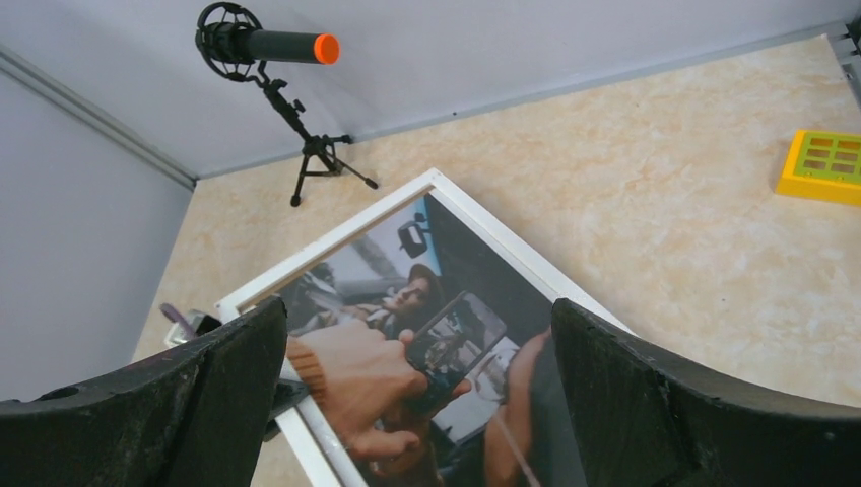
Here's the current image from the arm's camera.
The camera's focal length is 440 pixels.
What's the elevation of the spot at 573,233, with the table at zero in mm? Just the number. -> 0
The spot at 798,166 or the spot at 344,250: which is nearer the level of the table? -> spot at 798,166
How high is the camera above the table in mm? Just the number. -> 516
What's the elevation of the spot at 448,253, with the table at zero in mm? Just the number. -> 73
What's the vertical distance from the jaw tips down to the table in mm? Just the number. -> 388
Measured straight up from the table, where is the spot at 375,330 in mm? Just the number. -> 99
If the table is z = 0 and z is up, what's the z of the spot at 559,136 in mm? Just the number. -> 0
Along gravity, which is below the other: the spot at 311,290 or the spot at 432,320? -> spot at 432,320
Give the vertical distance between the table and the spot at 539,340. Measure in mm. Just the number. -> 69
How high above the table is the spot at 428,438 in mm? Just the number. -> 94
